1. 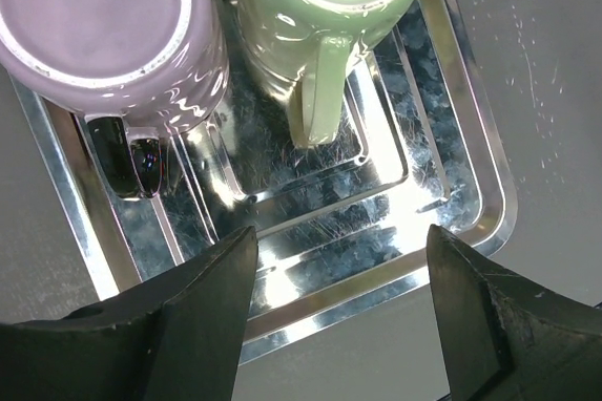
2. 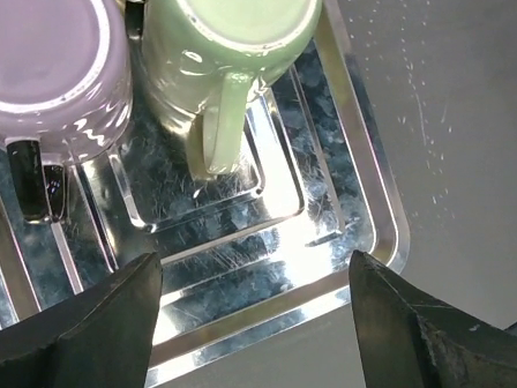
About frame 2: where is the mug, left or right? left
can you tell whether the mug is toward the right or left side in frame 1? left
